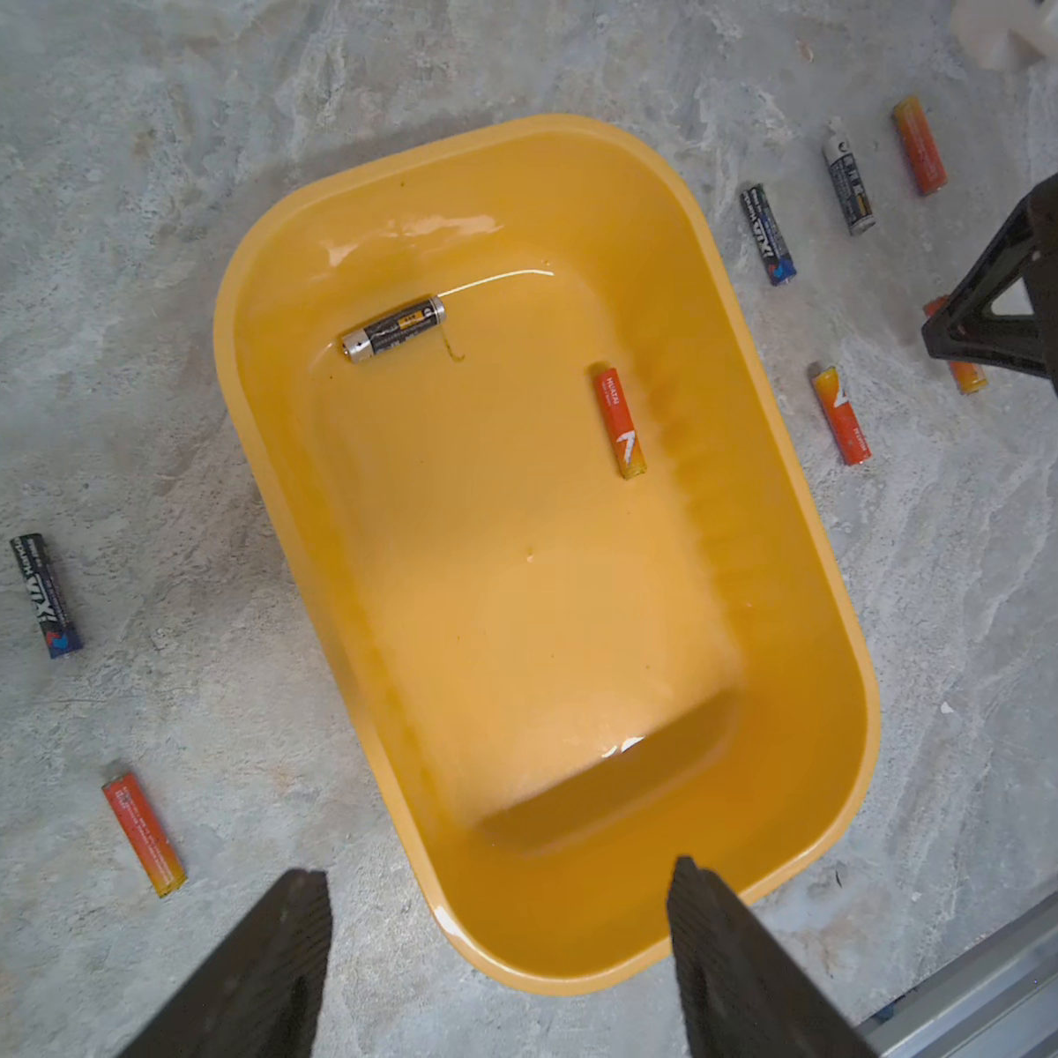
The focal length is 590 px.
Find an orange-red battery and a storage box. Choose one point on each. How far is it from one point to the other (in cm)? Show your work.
Orange-red battery: pixel (622, 422), depth ≈ 24.7 cm
Storage box: pixel (844, 642), depth ≈ 20.7 cm
Gap across the image ≈ 10.6 cm
Depth gap = 24.7 - 20.7 = 4.0 cm
Distance = √(gap across the image² + depth gap²) = √(10.6² + 4.0²) = 11.3 cm
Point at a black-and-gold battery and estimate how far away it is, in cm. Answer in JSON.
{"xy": [394, 328], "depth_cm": 22.9}
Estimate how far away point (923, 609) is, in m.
0.282
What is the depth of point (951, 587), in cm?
28.5
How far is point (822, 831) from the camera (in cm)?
19.8
